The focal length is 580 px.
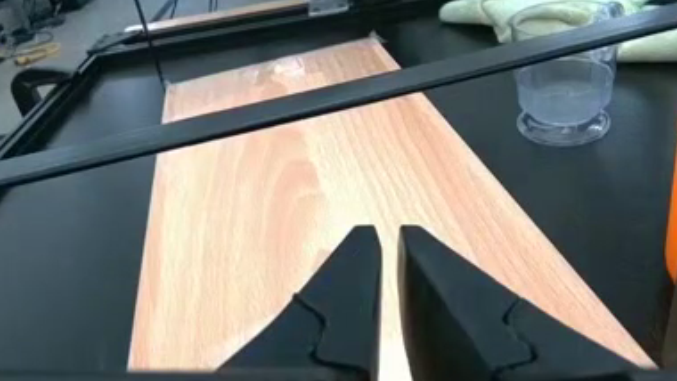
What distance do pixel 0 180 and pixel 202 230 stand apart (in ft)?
0.707

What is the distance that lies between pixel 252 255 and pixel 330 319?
0.234 metres

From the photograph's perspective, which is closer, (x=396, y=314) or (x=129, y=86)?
(x=396, y=314)

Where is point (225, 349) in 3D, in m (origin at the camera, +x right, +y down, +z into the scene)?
(-0.048, 0.067, 0.249)

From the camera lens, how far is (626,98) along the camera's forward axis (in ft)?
1.469

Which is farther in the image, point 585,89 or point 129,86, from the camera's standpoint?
point 129,86

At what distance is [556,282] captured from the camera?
247mm

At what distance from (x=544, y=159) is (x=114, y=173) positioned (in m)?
0.339

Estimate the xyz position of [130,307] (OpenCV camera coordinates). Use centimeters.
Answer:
(-12.1, 6.8, 34.0)

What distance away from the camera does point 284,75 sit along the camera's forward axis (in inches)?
19.54

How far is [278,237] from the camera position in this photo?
12.14 inches

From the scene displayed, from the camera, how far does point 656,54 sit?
481 mm

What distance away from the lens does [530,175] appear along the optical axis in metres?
0.385

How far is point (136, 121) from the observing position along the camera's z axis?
1.883 ft

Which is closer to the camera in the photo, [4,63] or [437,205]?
[437,205]

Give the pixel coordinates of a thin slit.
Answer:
(389,296)

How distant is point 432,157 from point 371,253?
263mm

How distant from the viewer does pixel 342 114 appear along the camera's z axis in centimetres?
41.7
